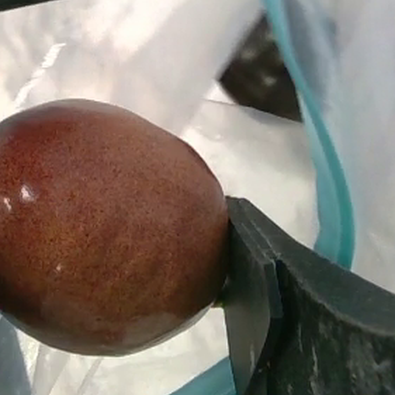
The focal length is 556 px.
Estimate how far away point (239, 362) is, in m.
0.11
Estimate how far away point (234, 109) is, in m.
0.32
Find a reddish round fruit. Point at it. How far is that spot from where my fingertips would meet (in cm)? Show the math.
Where the fingertips would meet: pixel (103, 205), depth ≈ 14.9 cm
Reddish round fruit: pixel (92, 213), depth ≈ 10.5 cm
Forward = object depth − fingertip depth = 10.5 − 14.9 = -4.4 cm
Right of the fingertips ≈ 0.0 cm
Down from the fingertips ≈ -0.4 cm
Straight-line distance = √(forward² + right² + down²) = √((-4.4)² + 0.0² + (-0.4)²) = 4.4 cm
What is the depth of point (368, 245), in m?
0.26
